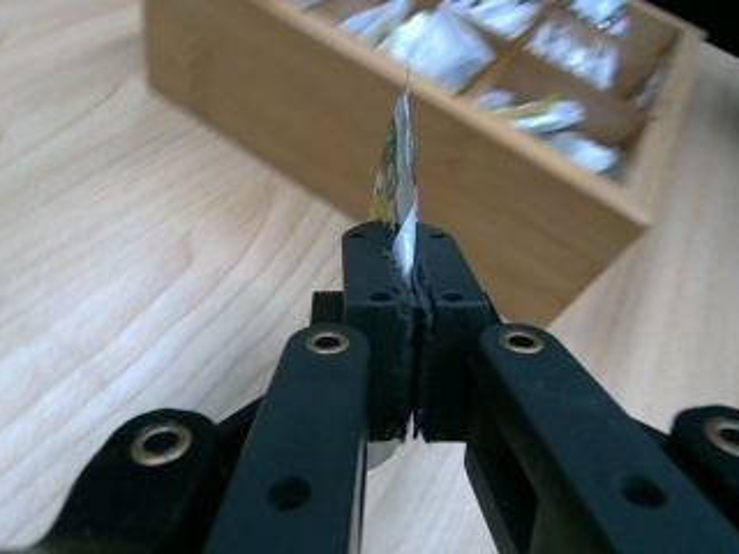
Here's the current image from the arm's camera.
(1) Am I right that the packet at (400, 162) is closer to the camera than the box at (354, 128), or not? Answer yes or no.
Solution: Yes
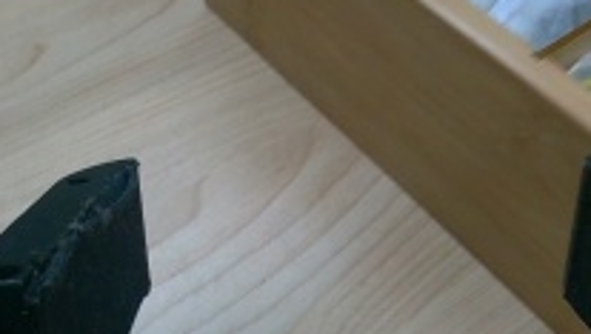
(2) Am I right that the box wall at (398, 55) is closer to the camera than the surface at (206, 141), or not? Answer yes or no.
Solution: Yes
